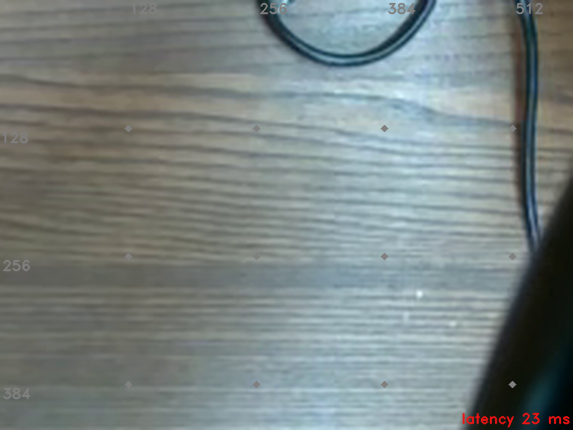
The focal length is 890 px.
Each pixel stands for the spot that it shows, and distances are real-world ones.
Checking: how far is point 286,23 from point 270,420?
Around 15.9 centimeters, point to point.
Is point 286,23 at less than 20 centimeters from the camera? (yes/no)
no
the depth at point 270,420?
The camera is 37.2 centimeters from point 270,420.
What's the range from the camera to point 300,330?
Approximately 36.6 centimeters.
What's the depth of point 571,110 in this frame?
Point 571,110 sits about 35.6 centimeters away.
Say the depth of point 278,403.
I'd say 37.1 centimeters.
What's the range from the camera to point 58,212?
Somewhere near 35.6 centimeters.
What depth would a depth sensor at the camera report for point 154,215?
The camera is 35.7 centimeters from point 154,215.
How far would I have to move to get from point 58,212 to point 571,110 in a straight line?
Close to 20.5 centimeters.
